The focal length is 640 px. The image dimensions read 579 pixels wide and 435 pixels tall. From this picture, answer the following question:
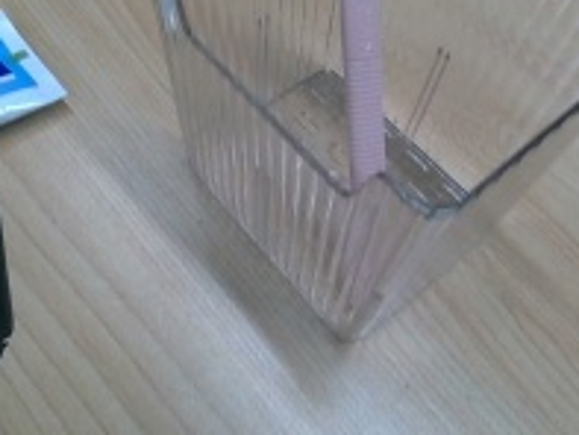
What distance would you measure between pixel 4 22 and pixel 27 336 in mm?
142

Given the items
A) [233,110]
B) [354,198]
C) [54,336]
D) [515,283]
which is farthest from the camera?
[515,283]

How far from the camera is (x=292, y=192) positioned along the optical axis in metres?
0.17

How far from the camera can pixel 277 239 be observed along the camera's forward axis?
0.21m

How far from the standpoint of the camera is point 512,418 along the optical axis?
0.708 feet

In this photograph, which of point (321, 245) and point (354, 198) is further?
point (321, 245)

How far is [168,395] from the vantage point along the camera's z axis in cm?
21.0

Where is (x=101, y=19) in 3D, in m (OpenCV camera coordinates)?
(-0.087, -0.091, 0.285)

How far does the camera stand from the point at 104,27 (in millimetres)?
282

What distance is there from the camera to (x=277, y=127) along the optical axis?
0.16 metres

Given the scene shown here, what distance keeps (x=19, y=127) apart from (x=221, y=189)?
0.304ft

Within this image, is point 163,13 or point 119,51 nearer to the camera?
point 163,13

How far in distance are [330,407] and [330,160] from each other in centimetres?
9.5

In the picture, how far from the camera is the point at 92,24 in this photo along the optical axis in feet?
0.93

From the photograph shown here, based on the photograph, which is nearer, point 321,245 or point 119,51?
point 321,245

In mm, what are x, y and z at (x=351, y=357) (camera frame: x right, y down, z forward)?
(20, 47, 221)

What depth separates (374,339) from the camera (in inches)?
8.84

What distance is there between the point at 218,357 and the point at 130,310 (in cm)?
3.5

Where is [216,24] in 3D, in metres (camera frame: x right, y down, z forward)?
(-0.025, -0.065, 0.209)

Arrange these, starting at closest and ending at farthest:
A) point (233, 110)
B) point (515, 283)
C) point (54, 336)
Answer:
point (233, 110) < point (54, 336) < point (515, 283)

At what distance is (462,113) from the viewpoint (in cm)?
23.4

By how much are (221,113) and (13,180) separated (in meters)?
0.11

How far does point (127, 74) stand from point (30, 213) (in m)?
0.07
